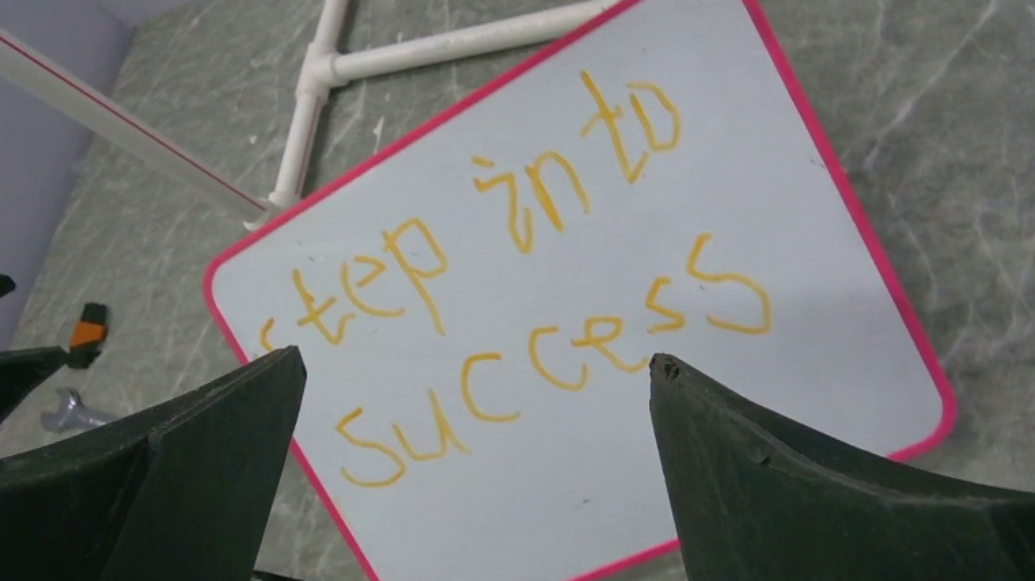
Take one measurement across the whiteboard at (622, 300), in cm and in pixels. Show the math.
True size ≈ 34.7 cm
Edges: (302, 463), (848, 186)
Size in pixels = sqrt((848 - 302)^2 + (463 - 186)^2) = 612 px
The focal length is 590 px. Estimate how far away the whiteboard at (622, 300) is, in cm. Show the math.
Depth = focal length * true size / size in pixels = 590 * 34.7 / 612 = 33.5 cm
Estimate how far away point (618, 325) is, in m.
0.321
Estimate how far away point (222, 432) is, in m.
0.105
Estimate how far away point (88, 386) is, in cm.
63.7
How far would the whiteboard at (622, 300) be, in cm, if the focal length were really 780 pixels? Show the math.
Depth = focal length * true size / size in pixels = 780 * 34.7 / 612 = 44.2 cm
